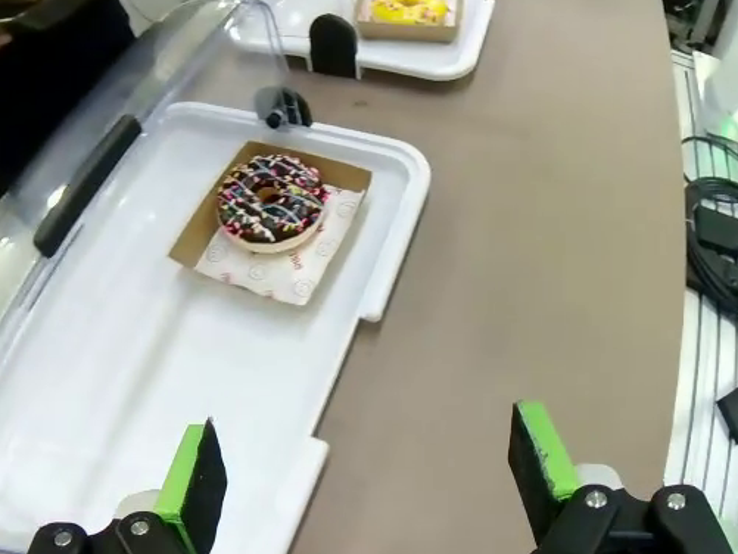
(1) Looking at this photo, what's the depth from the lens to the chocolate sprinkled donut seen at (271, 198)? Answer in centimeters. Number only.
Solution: 44.6
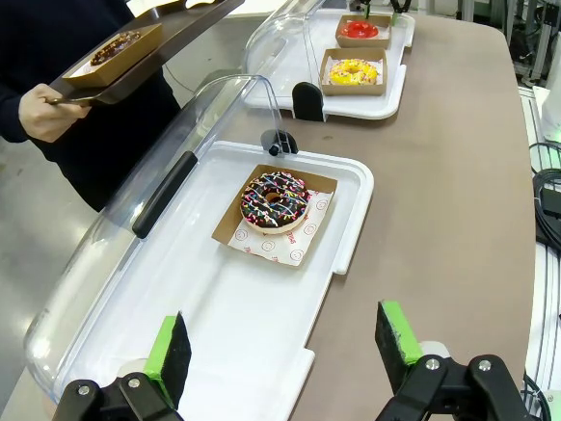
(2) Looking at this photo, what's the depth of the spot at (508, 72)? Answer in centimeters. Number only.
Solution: 62.2
